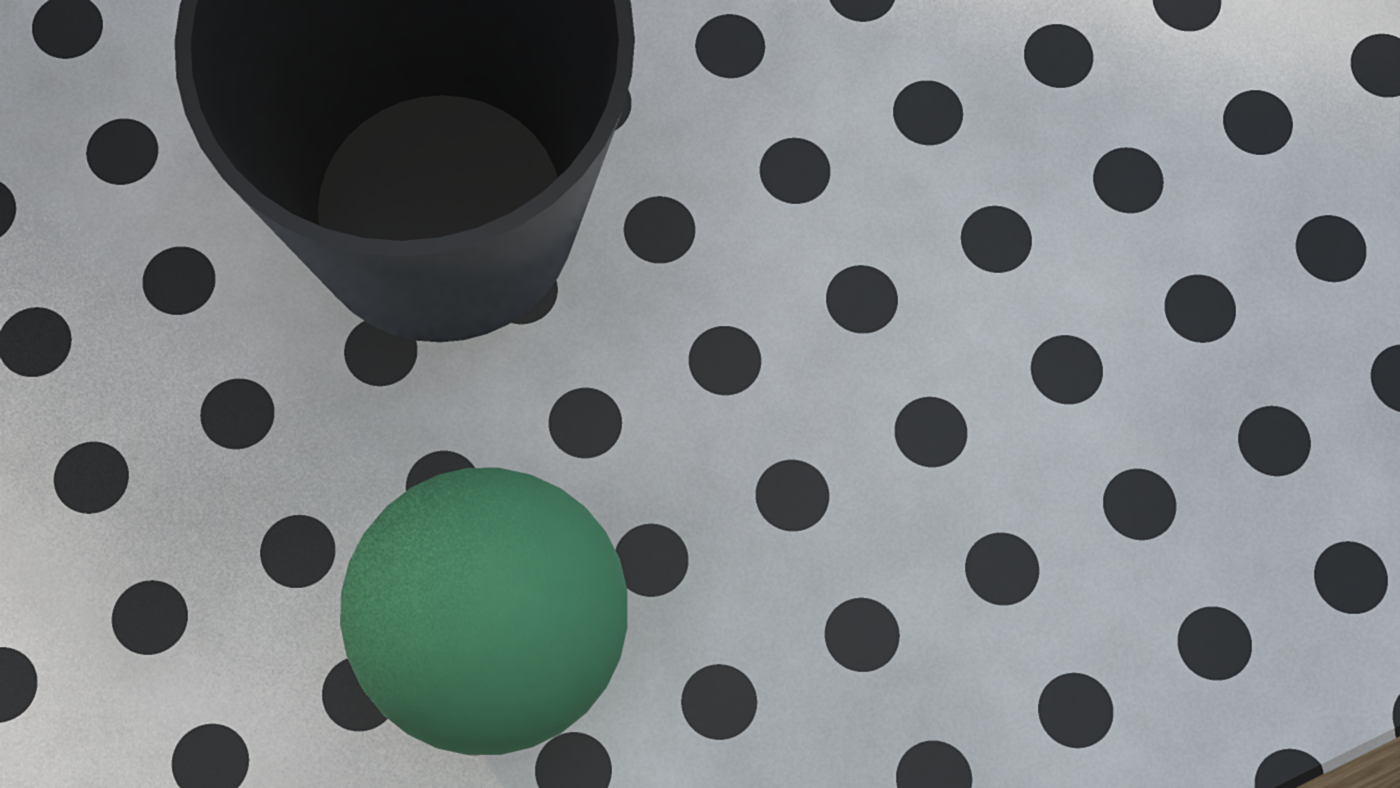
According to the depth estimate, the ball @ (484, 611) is 44.5 cm from the camera.
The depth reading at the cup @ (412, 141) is 52.8 cm.
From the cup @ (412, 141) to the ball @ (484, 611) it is 12.9 cm.
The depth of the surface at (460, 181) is 52.5 cm.
